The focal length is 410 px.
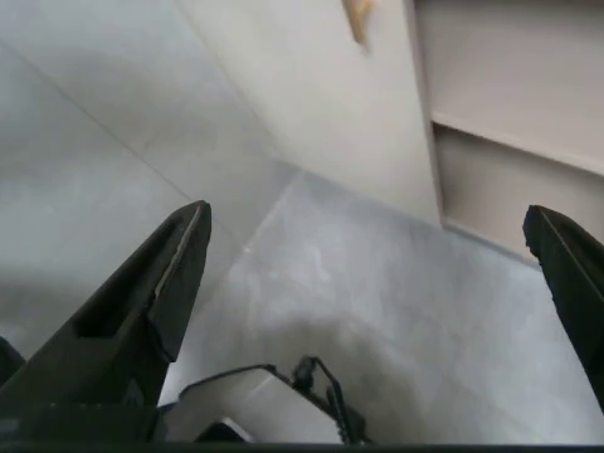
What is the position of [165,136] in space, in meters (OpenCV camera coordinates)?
(-0.237, -0.158, 0.746)

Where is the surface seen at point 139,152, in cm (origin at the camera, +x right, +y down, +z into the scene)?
(-27.5, -12.5, 72.8)

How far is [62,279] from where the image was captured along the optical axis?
745mm

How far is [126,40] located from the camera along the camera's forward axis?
24.94 inches

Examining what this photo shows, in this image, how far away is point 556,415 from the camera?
0.63 metres

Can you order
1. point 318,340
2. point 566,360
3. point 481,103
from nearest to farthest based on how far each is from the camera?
point 481,103 < point 566,360 < point 318,340

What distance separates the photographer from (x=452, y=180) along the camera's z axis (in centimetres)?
75.8

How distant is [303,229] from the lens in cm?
99.0

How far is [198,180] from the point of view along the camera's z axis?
0.84 m

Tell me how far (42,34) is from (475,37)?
1.862ft

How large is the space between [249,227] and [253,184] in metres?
0.11

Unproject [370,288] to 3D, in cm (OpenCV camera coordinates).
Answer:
(14.6, 13.2, 86.3)

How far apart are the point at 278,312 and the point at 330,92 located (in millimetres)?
531

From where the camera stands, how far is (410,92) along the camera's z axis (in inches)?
18.54

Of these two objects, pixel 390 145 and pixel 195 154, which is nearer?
pixel 390 145

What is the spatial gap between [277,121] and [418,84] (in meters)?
0.39

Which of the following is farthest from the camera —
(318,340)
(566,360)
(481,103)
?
(318,340)

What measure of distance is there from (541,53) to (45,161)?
2.309 feet

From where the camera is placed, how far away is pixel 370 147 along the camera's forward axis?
2.152 feet

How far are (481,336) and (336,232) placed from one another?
38.3 centimetres

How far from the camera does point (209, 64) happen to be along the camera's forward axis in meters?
0.74

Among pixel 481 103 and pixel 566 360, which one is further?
pixel 566 360

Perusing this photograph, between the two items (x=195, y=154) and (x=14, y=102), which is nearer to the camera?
(x=14, y=102)
